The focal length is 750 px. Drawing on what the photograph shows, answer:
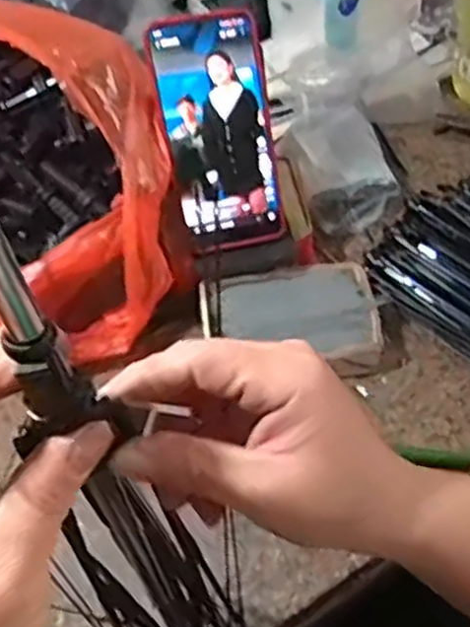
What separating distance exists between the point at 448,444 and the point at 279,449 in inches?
11.90

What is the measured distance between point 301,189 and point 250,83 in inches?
5.16

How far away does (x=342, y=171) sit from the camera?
2.132ft

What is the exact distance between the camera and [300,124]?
2.267ft

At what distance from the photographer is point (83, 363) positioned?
1.897 feet

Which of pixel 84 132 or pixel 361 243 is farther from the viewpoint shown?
pixel 361 243

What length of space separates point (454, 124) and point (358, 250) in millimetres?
203

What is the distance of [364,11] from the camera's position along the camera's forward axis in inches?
29.21

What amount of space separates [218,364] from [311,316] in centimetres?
32.9

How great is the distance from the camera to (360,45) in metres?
0.743

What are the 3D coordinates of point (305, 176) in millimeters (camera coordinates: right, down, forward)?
(63, -120, 654)

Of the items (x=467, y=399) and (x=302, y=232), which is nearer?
(x=467, y=399)

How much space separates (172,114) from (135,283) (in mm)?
123

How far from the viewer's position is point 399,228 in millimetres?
618

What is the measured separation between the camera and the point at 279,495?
0.258 meters

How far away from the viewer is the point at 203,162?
0.550m

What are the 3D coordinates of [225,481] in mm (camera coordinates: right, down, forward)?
(-3, 58, 260)

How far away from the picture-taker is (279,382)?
255mm

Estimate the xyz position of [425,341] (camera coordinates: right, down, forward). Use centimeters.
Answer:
(15.2, 2.2, 58.5)

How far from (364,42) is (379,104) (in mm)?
62

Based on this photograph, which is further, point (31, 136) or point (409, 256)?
point (409, 256)
